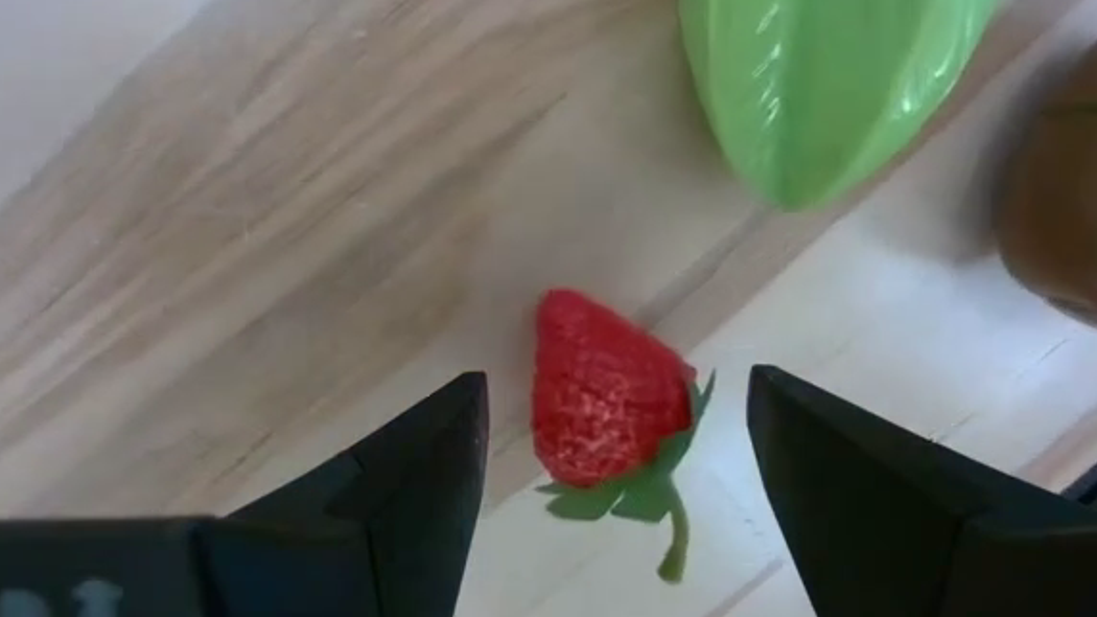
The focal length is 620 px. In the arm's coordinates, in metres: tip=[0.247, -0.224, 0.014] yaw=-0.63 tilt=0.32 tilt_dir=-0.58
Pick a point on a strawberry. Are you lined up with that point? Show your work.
Strawberry: pixel (606, 397)
Going straight down, the gripper lands at: (615, 396)
Gap right in the picture: about -0.003 m
Gap up in the picture: about 0.003 m
Picture right, in the arm's axes = (cos(yaw), sin(yaw)) = (cos(-0.63), sin(-0.63)) = (0.808, -0.589)
Picture up, in the arm's axes = (-sin(yaw), cos(yaw)) = (0.589, 0.808)
Move = gap right * picture right + gap up * picture up = -0.003 * (0.808, -0.589) + 0.003 * (0.589, 0.808) = (-0.001, 0.004) m
New position = tip + move = (0.247, -0.224) + (-0.001, 0.004) = (0.246, -0.220) m
Distance to move = sqrt((-0.001)^2 + 0.004^2) = 0.004 m
Lined up (within 0.02 m)? 0.004 < 0.02, so yes
